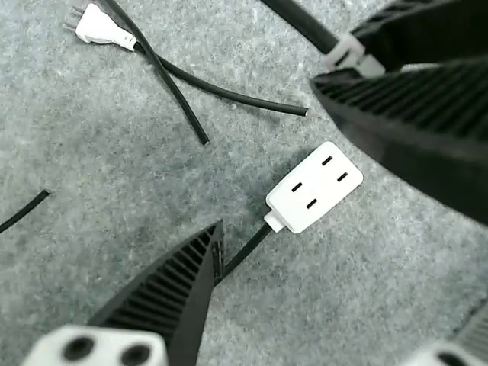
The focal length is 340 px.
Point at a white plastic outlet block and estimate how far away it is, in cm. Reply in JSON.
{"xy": [314, 187], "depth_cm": 18.4}
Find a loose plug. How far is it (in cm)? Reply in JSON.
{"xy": [95, 23], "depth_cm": 22.6}
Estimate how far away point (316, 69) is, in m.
0.211
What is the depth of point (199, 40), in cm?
22.6
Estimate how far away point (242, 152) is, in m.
0.211
